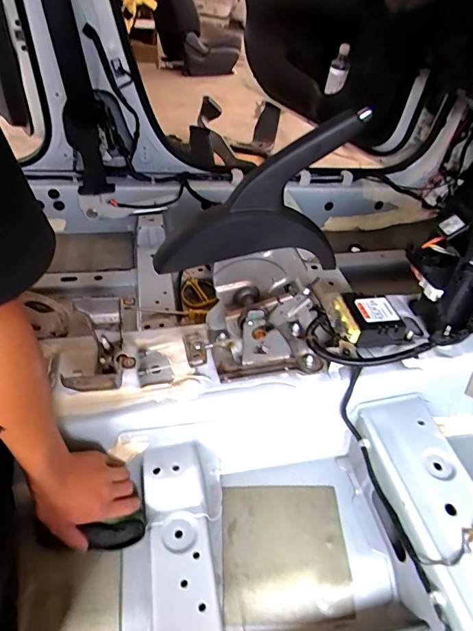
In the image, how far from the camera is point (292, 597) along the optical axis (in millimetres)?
554

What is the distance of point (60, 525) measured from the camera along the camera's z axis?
511mm

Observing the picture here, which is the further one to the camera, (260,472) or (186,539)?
(260,472)

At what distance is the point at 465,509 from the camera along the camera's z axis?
0.56 meters

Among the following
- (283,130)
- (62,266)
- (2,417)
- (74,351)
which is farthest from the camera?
(283,130)

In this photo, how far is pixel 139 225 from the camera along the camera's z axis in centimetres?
107.3

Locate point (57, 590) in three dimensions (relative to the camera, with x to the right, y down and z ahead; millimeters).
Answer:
(-231, 356, 529)

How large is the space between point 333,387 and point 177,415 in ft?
0.81

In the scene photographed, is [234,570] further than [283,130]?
No

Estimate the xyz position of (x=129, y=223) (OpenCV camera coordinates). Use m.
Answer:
(-0.314, -0.268, 1.197)

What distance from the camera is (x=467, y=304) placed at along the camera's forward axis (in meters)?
0.66

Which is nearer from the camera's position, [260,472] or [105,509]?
[105,509]

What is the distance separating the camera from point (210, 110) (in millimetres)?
2361

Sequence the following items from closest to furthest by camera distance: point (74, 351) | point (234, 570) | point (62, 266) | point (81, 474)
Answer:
point (81, 474) → point (234, 570) → point (74, 351) → point (62, 266)

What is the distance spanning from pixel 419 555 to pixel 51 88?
1.11 metres

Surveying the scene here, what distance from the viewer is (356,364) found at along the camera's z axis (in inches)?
24.81

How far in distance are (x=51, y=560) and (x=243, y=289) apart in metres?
0.46

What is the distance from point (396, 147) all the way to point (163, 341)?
4.650ft

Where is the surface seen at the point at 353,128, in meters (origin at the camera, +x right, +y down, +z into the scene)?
(0.154, -0.246, 0.539)

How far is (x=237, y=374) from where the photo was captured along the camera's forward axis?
0.63 meters

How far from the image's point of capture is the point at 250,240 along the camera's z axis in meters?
0.56

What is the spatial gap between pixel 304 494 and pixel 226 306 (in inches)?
12.87

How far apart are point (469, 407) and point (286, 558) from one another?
1.382 feet
